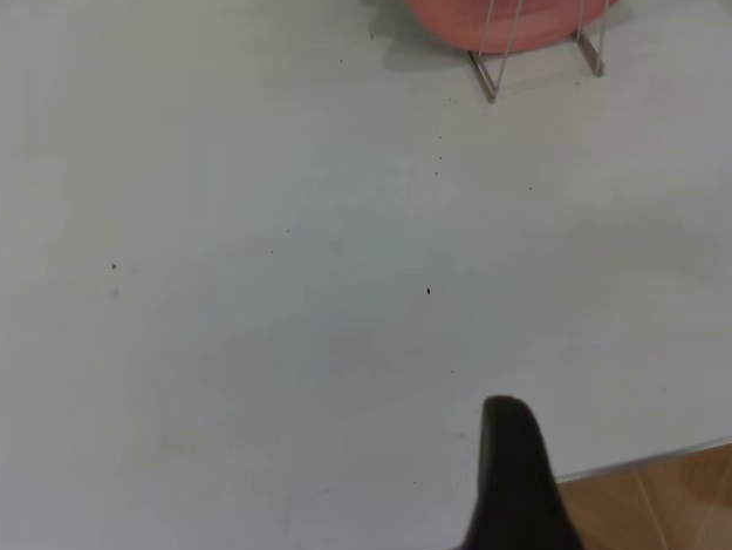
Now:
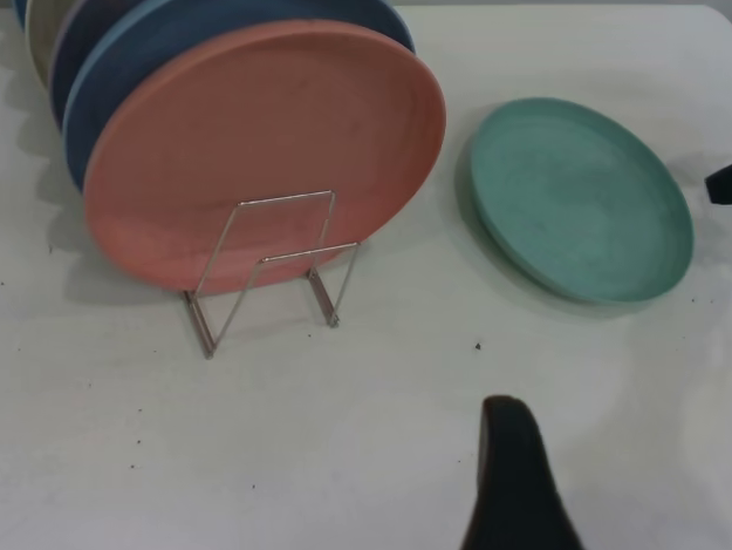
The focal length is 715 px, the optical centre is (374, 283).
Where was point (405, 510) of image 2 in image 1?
[669, 210]
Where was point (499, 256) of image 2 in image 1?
out of view
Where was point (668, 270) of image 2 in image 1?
out of view
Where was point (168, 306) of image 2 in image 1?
[458, 68]
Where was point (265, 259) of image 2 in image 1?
[536, 22]
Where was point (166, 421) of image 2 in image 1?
[461, 146]
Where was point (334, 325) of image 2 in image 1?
[599, 74]
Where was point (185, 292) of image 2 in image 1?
[471, 54]
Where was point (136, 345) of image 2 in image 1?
[436, 96]
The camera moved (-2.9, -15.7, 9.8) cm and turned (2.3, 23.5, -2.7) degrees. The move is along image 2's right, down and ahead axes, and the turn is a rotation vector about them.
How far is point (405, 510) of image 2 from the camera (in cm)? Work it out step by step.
In image 1: (669, 210)
Lens distortion: small
With the camera's turn undone = (669, 210) rotated by (-2.3, -23.5, 2.7) degrees = (362, 250)
Parallax in y = 250 − 510 = -260 px
Pixels from centre = 250 − 283 = -33 px
Depth = (focal length × move down − pixels from centre × move ahead) / parallax = (715 × (-15.7) − (-33) × 9.8) / (-260) = (-11225.5 − (-323.4)) / (-260) = -10902.1 / (-260) = 41.9 cm
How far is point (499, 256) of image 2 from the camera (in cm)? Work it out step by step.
In image 1: out of view, so can't triangulate
Depth by eye ≈ 54.7 cm
